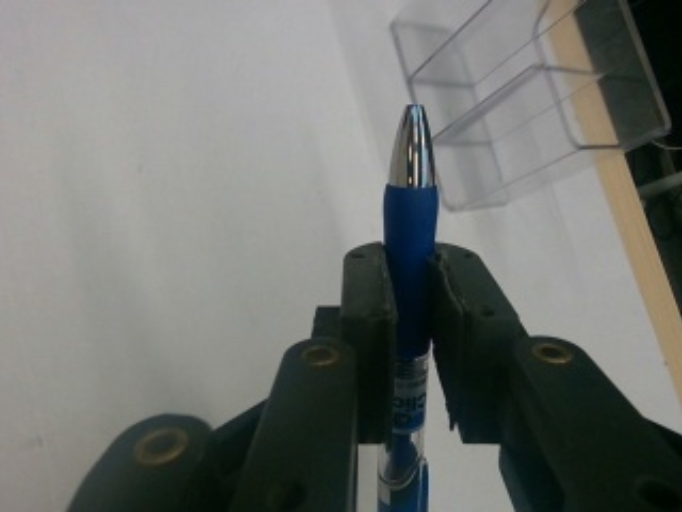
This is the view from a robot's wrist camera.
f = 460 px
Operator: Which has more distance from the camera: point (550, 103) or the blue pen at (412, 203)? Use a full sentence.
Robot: Of the pair the blue pen at (412, 203) and point (550, 103), the one farther out is point (550, 103).
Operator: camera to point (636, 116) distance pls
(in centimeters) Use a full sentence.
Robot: From the lens, point (636, 116) is about 21.6 centimeters away.
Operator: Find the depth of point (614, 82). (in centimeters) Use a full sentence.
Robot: Along the camera's viewing axis, point (614, 82) is 22.4 centimeters out.
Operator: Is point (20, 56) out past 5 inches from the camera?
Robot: Yes
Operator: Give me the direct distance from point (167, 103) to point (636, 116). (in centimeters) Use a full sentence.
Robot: As the crow flies, point (167, 103) to point (636, 116) is 21.8 centimeters.
